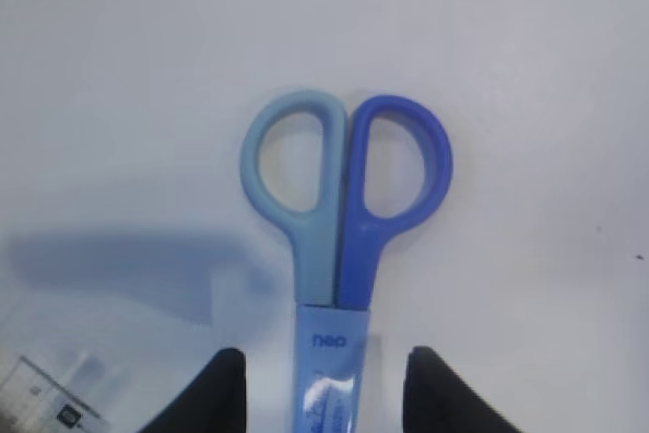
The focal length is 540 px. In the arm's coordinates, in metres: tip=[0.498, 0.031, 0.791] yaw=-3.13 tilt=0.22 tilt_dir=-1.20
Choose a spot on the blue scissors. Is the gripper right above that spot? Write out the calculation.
Blue scissors: pixel (338, 238)
Going straight down, the gripper lands at: (332, 363)
Gap right in the picture ≈ 0.000 m
Gap up in the picture ≈ 0.033 m
Picture right, in the arm's axes = (cos(yaw), sin(yaw)) = (cos(-3.13), sin(-3.13)) = (-1.000, -0.012)
Picture up, in the arm's axes = (-sin(yaw), cos(yaw)) = (0.012, -1.000)
Move = gap right × picture right + gap up × picture up = 0.000 × (-1.000, -0.012) + 0.033 × (0.012, -1.000) = (0.000, -0.033) m
Goal = tip + move = (0.498, 0.031) + (0.000, -0.033) = (0.498, -0.002) m
Length of the move = √(0.000² + (-0.033)²) = 0.033 m
Lined up (within 0.02 m)? 0.033 ≥ 0.02, so no
